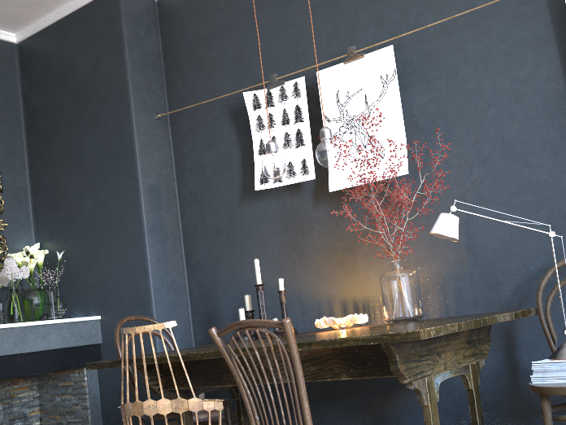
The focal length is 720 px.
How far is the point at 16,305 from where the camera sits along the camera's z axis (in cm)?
437

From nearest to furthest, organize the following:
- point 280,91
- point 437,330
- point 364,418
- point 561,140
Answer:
point 437,330
point 561,140
point 364,418
point 280,91

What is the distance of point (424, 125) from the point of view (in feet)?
11.6

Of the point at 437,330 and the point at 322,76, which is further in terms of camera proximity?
the point at 322,76

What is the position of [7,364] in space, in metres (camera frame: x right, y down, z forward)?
(-1.53, 0.84, 3.97)

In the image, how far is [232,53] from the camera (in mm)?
4316

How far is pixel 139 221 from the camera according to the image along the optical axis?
14.1 feet

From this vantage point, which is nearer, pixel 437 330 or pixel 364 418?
pixel 437 330

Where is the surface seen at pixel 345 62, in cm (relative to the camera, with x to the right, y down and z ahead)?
(32, -76, 372)

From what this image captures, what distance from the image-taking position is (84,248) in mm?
4615

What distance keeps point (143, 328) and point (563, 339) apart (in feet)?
5.87

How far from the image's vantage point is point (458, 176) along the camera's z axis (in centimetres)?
342

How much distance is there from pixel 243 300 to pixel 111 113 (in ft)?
4.71

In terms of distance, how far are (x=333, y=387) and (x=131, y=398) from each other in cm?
130

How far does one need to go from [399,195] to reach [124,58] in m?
2.13

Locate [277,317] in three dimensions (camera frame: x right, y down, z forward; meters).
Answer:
(-0.03, 0.59, 4.03)

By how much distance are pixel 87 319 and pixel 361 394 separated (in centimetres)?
179

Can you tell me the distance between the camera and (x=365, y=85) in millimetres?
3644

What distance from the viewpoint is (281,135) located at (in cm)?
395

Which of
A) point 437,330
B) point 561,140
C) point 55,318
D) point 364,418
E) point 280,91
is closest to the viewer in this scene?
point 437,330

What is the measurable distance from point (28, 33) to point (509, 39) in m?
3.30

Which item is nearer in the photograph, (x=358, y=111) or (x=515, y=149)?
(x=515, y=149)

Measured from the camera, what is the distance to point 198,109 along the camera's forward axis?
447 centimetres
